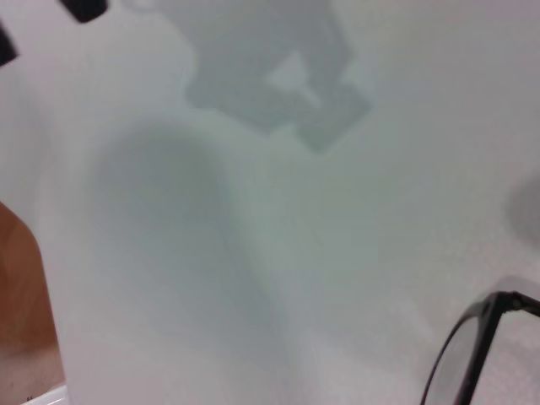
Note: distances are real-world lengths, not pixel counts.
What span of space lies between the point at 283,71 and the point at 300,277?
103mm

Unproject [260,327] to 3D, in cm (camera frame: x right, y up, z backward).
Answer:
(-0.7, -5.4, -22.3)

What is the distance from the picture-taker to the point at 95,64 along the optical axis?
0.28 meters

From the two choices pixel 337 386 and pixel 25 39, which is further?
pixel 25 39

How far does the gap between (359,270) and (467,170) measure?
0.06 meters

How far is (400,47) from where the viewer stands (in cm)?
24.4

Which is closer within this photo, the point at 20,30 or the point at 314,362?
the point at 314,362

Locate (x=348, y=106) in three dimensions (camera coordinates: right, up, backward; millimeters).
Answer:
(35, 46, -243)

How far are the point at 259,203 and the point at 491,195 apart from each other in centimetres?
10.1

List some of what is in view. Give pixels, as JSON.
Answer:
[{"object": "glasses", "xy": [473, 353]}]

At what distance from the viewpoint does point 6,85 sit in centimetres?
29.2

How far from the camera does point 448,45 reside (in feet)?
0.78

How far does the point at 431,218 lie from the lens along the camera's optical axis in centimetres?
22.0

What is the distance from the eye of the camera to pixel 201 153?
252 millimetres

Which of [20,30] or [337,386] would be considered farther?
[20,30]

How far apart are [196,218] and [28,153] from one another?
0.344 feet

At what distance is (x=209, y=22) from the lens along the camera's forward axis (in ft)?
0.90

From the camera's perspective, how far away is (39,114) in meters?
0.28
